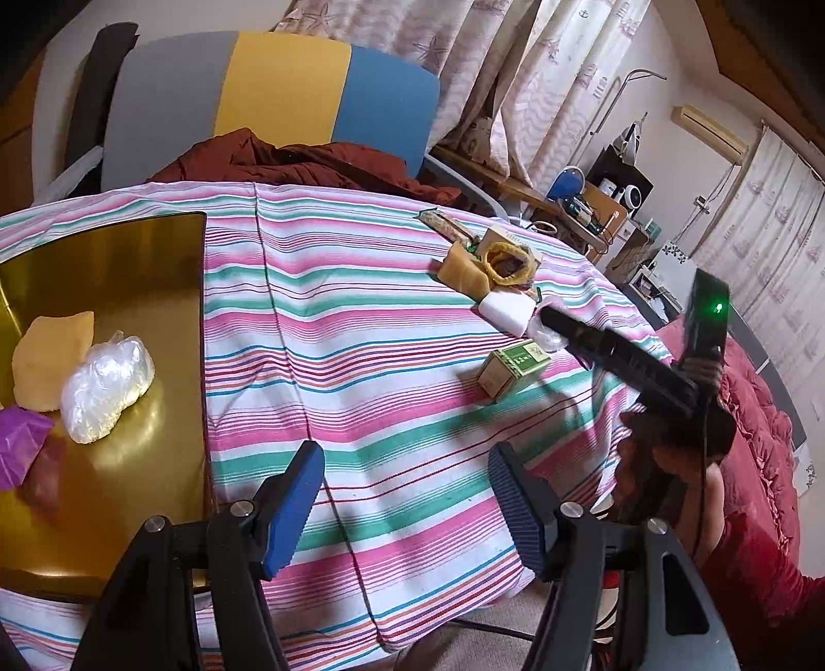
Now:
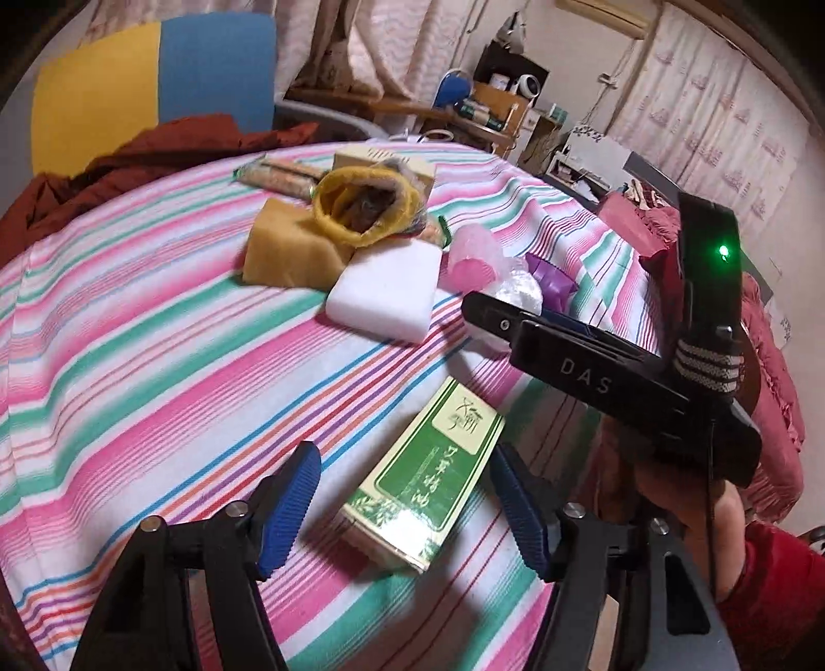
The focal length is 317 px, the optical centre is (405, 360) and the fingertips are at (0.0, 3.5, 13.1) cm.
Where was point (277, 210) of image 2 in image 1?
[462, 250]
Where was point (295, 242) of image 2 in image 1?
[470, 269]
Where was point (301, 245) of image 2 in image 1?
[473, 272]
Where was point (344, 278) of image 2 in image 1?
[489, 296]
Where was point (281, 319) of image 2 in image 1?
[455, 302]
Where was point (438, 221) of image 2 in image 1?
[536, 288]
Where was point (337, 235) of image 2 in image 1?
[492, 274]
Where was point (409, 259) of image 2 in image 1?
[519, 301]
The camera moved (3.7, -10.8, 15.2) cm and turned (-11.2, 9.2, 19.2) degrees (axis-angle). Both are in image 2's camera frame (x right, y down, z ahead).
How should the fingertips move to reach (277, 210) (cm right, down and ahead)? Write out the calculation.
Match in image 1: (462, 250)
Lens distortion: too large to triangulate
Estimated depth ≈ 18.1 cm
Right of the camera ≈ -8.5 cm
Down from the camera ≈ -10.0 cm
From the fingertips = (right, down, depth) − fingertips = (-8.5, -10.0, 18.1) − (0.0, 3.5, 13.1) = (-8.5, -13.5, 5.0) cm
Between the fingers? no
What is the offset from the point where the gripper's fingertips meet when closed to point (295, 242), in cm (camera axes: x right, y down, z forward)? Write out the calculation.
Match in image 1: (470, 269)
Lens distortion: too large to triangulate
Estimated depth ≈ 16.8 cm
Right of the camera ≈ -6.4 cm
Down from the camera ≈ -6.9 cm
From the fingertips = (right, down, depth) − fingertips = (-6.4, -6.9, 16.8) − (0.0, 3.5, 13.1) = (-6.4, -10.4, 3.7) cm
Between the fingers? no
